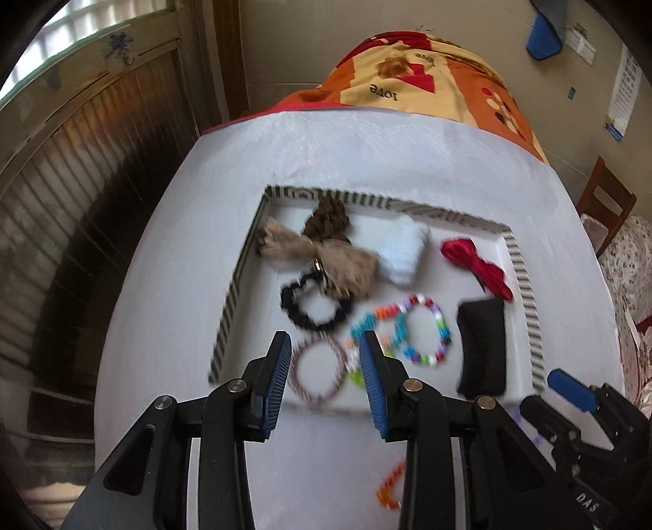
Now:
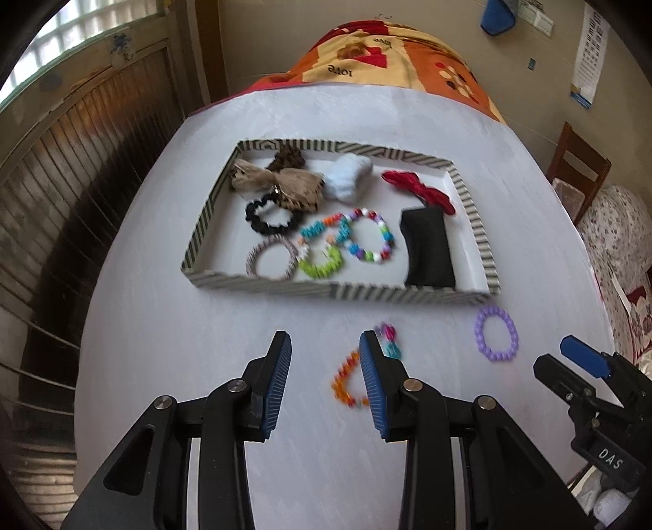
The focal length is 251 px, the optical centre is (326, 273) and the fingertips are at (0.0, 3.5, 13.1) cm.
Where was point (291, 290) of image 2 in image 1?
[342, 412]
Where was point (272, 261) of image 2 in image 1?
[315, 366]
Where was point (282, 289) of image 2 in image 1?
[332, 411]
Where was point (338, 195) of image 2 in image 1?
[393, 279]
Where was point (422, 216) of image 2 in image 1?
[483, 312]
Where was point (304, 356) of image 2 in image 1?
[351, 469]
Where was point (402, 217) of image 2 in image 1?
[460, 308]
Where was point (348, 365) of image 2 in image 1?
[394, 477]
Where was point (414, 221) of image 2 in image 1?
[473, 316]
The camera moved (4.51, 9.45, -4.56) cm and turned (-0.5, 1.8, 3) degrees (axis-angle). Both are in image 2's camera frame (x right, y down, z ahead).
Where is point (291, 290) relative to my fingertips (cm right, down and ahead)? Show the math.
Match in image 1: (342, 412)
Lens distortion: too large to triangulate
Depth by eye: about 23.0 cm
Right of the camera = (x - centre x) * depth / focal length = (291 - 326) * 23.0 / 251 = -3.2 cm
Down from the camera = (y - centre y) * depth / focal length = (290 - 273) * 23.0 / 251 = 1.6 cm
Offset = (right, down, depth) - fingertips = (-3.2, 1.6, 23.0) - (0.0, 3.5, 13.1) = (-3.2, -1.9, 9.9) cm
If I closed now, would that point be between the fingertips? no
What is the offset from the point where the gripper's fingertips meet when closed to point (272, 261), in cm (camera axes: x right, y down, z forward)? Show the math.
Match in image 1: (315, 366)
Lens distortion: small
Corrected for the turn = (315, 366) rotated by (0.5, -1.8, -3) degrees = (312, 364)
Parallax in y = 364 - 261 = 103 px
Pixels from centre = 364 - 273 = 91 px
Depth = (focal length * move down - pixels from centre * move ahead) / parallax = (251 * 9.45 - 91 * (-4.56)) / 103 = (2371.95 - (-414.96)) / 103 = 2786.91 / 103 = 27.1 cm
Right of the camera = (x - centre x) * depth / focal length = (272 - 326) * 27.1 / 251 = -5.8 cm
Down from the camera = (y - centre y) * depth / focal length = (261 - 273) * 27.1 / 251 = -1.3 cm
Offset = (right, down, depth) - fingertips = (-5.8, -1.3, 27.1) - (0.0, 3.5, 13.1) = (-5.8, -4.8, 14.0) cm
If I closed now, would that point be between the fingertips? no
